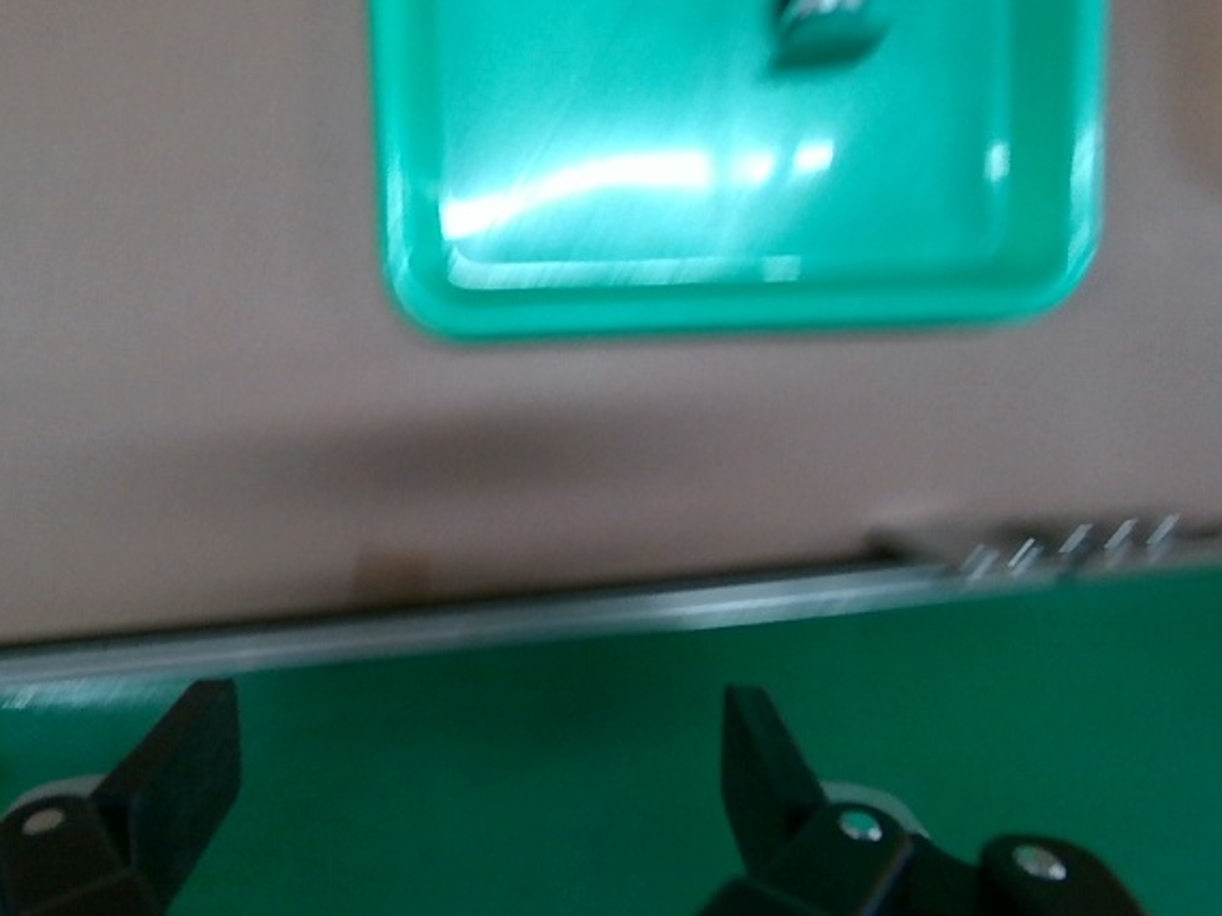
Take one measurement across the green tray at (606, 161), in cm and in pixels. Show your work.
Real size ≈ 25.4 cm
Edges: (377, 113), (1101, 113)
Apparent size = 1101 − 377 = 724 px
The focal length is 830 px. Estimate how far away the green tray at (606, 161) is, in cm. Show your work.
Depth = focal length × real size ÷ apparent size = 830 × 25.4 ÷ 724 = 29.1 cm
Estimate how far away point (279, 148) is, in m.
0.311
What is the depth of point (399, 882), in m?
0.263
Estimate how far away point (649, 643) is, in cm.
25.7
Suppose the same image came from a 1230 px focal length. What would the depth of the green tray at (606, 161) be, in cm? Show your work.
Depth = focal length × real size ÷ apparent size = 1230 × 25.4 ÷ 724 = 43.2 cm
